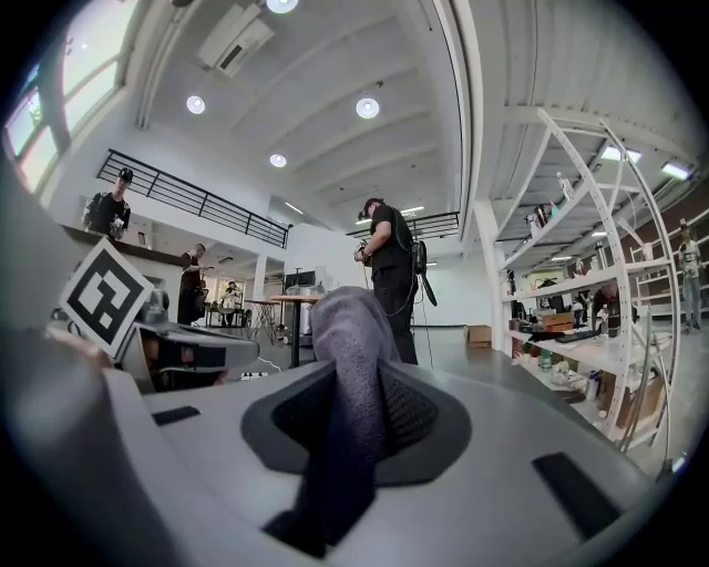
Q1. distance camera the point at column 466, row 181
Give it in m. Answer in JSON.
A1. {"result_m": 2.22}

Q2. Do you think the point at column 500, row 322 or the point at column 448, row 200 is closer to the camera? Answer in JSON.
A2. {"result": "point at column 500, row 322"}

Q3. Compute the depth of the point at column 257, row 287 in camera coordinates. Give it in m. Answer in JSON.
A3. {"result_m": 4.95}

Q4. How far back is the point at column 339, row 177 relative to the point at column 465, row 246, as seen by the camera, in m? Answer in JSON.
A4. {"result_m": 1.68}

